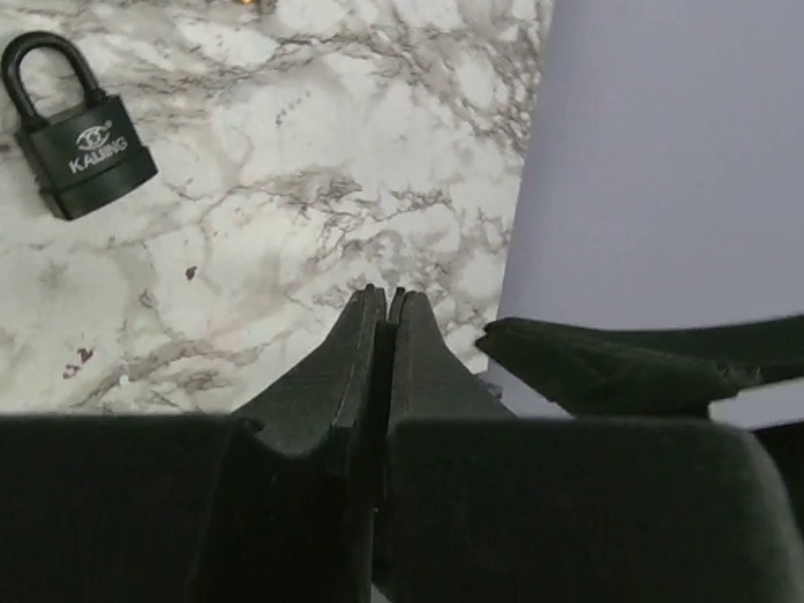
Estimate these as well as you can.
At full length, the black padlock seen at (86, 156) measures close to 8.8 centimeters.
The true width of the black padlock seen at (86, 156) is 4.9 centimeters.
